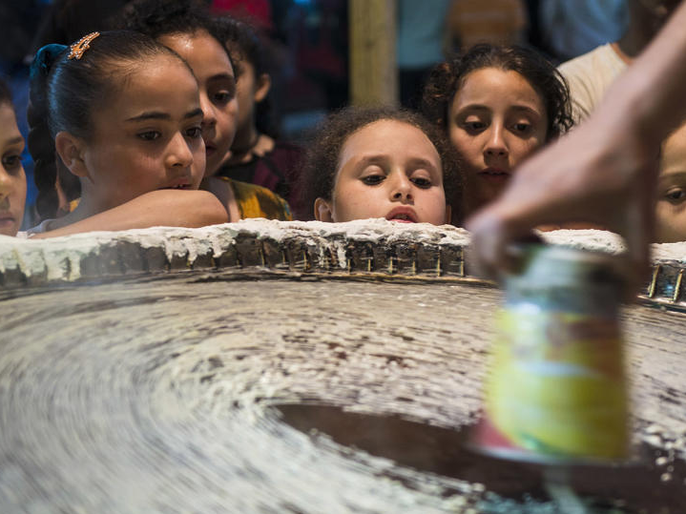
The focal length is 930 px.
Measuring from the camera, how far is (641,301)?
1.27 metres

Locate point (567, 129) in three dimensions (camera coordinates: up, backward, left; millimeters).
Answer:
(285, -2069, -500)

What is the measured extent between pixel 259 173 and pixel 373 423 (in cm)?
167

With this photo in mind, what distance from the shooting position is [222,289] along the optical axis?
1.17 m

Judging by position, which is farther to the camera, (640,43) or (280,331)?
(640,43)

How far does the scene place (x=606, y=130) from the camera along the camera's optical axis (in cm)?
66

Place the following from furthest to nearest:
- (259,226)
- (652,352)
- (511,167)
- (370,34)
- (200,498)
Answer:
1. (370,34)
2. (511,167)
3. (259,226)
4. (652,352)
5. (200,498)

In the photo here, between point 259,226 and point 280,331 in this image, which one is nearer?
point 280,331

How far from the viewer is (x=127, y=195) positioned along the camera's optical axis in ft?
5.35

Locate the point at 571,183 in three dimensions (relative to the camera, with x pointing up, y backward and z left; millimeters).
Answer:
(51, -649, -160)

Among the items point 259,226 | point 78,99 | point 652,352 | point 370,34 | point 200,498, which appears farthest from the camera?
point 370,34

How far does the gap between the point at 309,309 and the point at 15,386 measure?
0.40 meters

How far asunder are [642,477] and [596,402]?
0.43ft

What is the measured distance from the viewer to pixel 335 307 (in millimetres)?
1138

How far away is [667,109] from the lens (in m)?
0.67

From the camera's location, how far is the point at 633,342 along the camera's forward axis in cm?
108

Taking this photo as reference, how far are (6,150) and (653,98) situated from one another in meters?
1.13

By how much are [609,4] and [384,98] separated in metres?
0.96

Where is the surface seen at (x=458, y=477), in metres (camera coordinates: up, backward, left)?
(-0.17, -0.72, -0.09)

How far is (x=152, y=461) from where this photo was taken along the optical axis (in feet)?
2.28

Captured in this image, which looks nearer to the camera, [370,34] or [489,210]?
[489,210]

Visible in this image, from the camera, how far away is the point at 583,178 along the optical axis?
65 centimetres

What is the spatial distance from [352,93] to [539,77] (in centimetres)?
169
